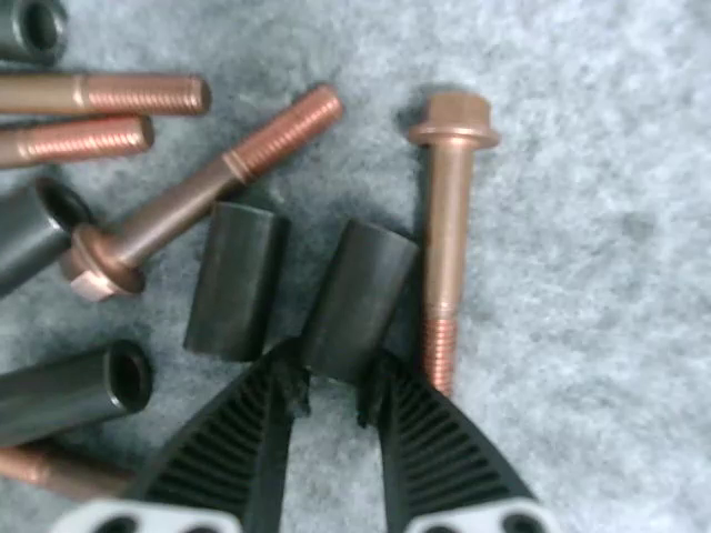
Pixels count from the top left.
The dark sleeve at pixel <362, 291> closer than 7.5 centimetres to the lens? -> no
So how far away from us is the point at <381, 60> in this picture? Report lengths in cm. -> 12.2 centimetres
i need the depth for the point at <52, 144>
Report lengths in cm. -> 12.1 centimetres
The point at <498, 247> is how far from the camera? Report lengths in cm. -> 12.5 centimetres
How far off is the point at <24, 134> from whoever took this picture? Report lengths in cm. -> 12.1 centimetres
